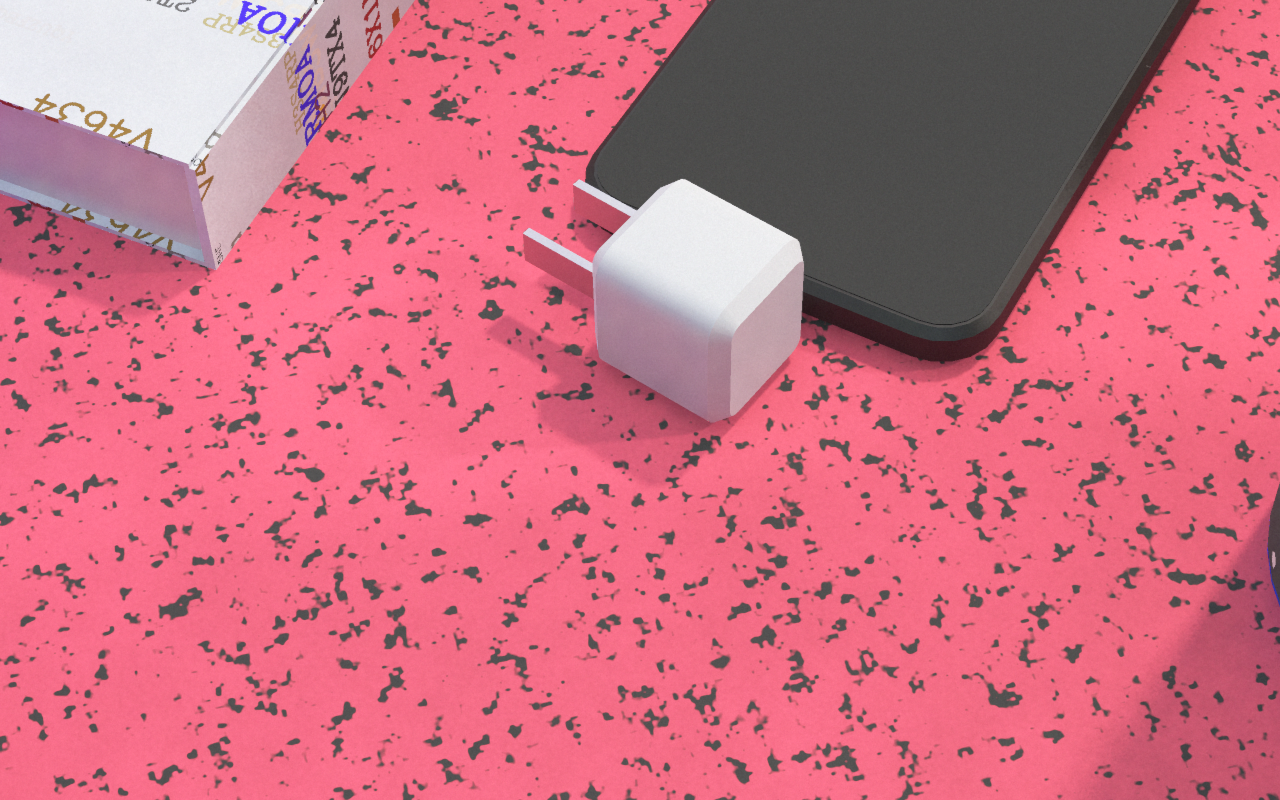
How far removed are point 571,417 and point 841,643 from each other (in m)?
0.058

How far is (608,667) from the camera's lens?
15.00 inches

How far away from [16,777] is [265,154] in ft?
0.373

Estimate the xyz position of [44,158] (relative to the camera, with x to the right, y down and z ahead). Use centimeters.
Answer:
(-9.7, -3.9, 43.0)

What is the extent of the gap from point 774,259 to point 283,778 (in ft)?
0.342

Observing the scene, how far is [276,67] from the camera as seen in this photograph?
42.5 centimetres

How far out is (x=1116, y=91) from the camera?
439mm

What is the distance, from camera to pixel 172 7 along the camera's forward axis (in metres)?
0.432

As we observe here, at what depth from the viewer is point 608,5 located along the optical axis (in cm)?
46.6

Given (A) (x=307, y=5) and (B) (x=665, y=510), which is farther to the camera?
(A) (x=307, y=5)

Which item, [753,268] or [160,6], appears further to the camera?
[160,6]

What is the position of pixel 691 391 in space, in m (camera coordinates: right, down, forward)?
(0.008, -0.001, 0.402)

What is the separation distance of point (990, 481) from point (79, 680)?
138mm

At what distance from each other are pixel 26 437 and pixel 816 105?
13.8 cm

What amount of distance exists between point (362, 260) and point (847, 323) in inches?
3.13

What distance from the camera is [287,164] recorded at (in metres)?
0.441

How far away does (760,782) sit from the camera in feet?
1.210

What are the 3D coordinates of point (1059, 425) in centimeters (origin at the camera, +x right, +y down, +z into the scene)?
(6.4, 0.4, 40.7)

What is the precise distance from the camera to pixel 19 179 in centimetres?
43.8

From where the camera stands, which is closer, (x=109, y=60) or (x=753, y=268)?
(x=753, y=268)

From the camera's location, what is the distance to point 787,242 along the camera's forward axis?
0.397m
